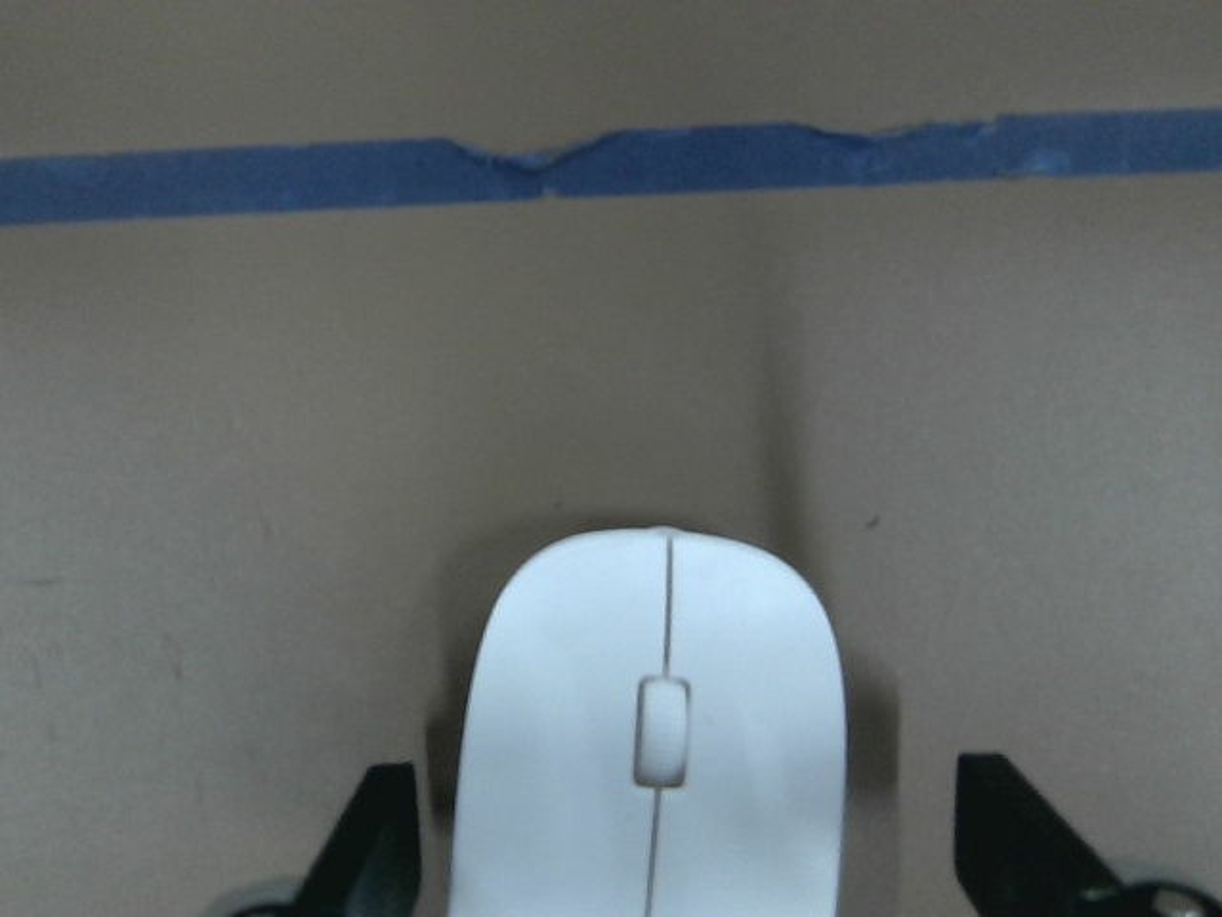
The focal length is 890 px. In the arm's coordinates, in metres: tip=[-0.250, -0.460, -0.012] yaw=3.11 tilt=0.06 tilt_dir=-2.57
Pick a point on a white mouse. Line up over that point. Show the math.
White mouse: at (650, 747)
Spot straight below the gripper: (680, 778)
Offset right in the image ≈ -0.008 m
Offset up in the image ≈ 0.018 m
Image right, in the arm's axes = (cos(yaw), sin(yaw)) = (cos(3.11), sin(3.11)) = (-1.000, 0.032)
Image up, in the arm's axes = (-sin(yaw), cos(yaw)) = (-0.032, -1.000)
Move = offset right × image right + offset up × image up = -0.008 × (-1.000, 0.032) + 0.018 × (-0.032, -1.000) = (0.007, -0.018) m
Goal = tip + move = (-0.250, -0.460) + (0.007, -0.018) = (-0.243, -0.478) m
Length of the move = √(0.007² + (-0.018)²) = 0.019 m
Lined up already (within 0.02 m)? 0.019 < 0.02, so yes
